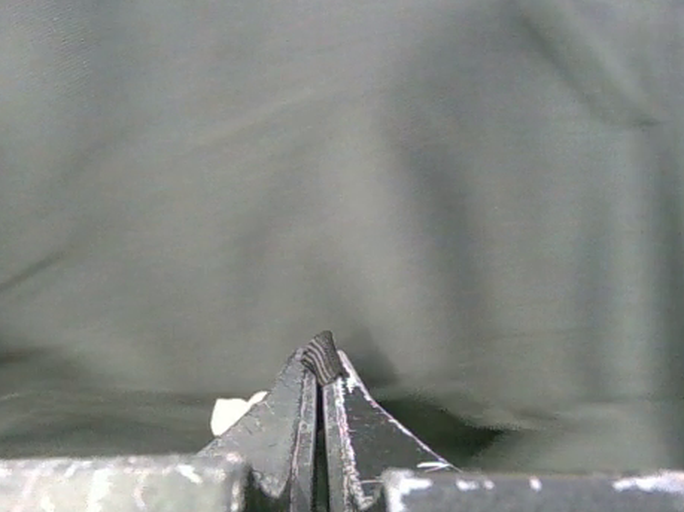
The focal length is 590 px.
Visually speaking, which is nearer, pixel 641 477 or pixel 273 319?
pixel 641 477

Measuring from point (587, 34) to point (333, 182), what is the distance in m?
0.11

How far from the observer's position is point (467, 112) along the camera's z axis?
0.22 meters

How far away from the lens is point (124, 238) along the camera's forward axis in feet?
0.65

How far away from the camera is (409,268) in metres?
0.18

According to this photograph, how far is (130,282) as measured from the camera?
191 mm

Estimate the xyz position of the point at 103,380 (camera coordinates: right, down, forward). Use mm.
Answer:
(-75, 39, 180)

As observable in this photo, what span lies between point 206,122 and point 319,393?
0.13m

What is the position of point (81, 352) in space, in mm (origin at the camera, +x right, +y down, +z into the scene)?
(-84, 31, 183)

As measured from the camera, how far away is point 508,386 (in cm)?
17.6

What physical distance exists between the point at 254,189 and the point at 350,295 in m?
0.05

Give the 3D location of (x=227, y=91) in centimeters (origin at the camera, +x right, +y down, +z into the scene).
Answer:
(-4.3, -6.1, 22.2)

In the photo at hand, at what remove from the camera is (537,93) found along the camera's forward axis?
220 mm

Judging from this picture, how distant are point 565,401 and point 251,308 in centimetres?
10.0

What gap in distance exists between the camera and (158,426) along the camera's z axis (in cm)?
17.5

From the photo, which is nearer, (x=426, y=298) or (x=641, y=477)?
(x=641, y=477)

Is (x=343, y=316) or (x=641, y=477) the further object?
(x=343, y=316)

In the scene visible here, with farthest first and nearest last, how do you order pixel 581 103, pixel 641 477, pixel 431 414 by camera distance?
pixel 581 103, pixel 431 414, pixel 641 477

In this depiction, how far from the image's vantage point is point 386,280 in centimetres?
18.0

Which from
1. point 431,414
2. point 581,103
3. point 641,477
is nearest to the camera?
point 641,477

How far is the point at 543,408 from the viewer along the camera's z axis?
0.17m
